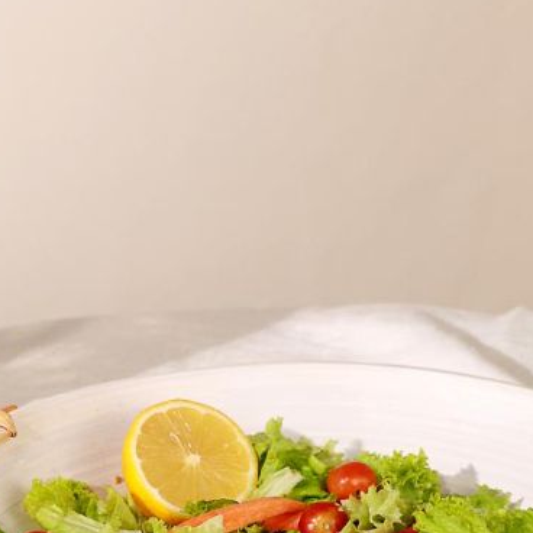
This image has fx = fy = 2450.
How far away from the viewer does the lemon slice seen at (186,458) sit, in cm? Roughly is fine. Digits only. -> 113
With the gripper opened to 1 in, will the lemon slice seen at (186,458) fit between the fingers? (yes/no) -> no
